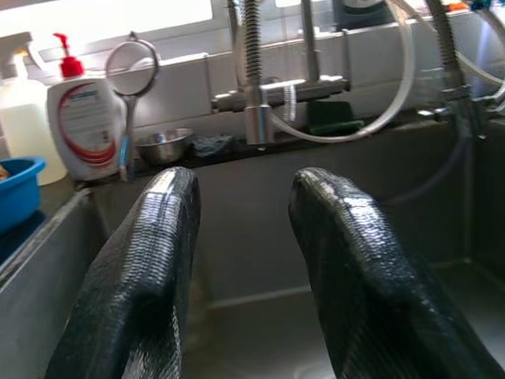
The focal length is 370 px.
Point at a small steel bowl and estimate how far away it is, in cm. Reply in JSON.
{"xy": [163, 148], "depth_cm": 48.3}
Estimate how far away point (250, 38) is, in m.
0.309
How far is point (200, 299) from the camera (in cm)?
51.5
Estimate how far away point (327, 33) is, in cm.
50.9
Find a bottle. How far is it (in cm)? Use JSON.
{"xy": [19, 100], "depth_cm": 48.0}
